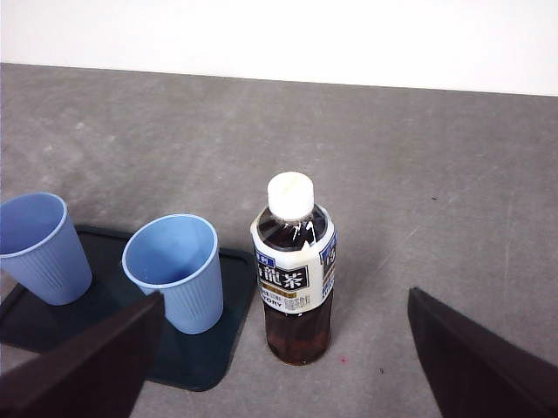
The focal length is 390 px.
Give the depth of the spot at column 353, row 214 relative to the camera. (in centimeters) 51.0cm
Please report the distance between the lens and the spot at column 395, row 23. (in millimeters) 643mm
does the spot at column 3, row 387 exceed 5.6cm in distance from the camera yes
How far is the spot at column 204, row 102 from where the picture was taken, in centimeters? 70.5cm
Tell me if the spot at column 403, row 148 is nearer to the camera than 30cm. no
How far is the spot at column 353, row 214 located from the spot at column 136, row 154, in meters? 0.347m
